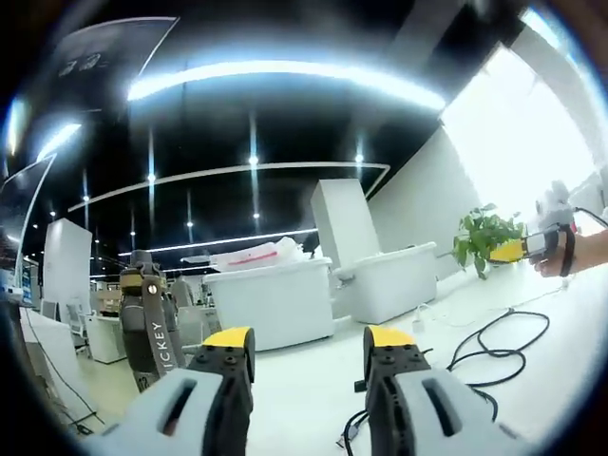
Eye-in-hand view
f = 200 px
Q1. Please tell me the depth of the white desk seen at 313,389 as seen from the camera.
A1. 27cm

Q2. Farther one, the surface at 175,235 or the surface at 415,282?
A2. The surface at 175,235

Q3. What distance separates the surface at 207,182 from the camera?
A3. 307cm

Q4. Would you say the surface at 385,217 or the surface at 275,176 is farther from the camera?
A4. The surface at 385,217

